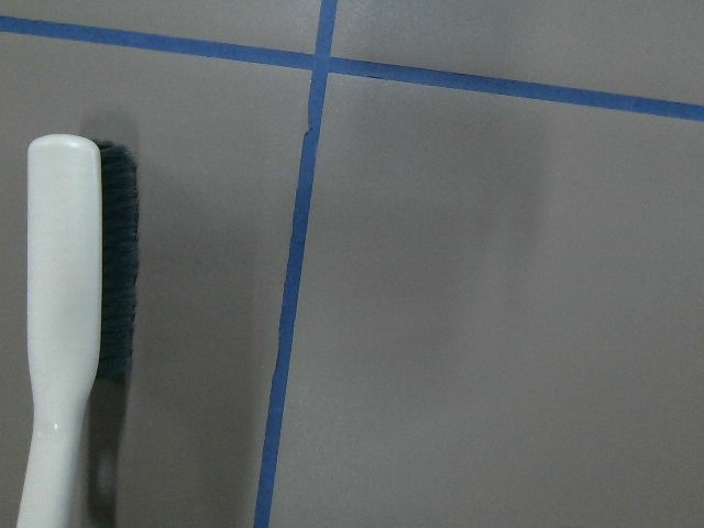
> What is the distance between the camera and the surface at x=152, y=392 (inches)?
~13 inches
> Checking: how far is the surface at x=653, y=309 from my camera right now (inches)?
~13 inches
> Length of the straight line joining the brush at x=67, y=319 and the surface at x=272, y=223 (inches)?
~5 inches
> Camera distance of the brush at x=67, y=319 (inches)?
~11 inches
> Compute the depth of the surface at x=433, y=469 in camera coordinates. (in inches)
~13 inches
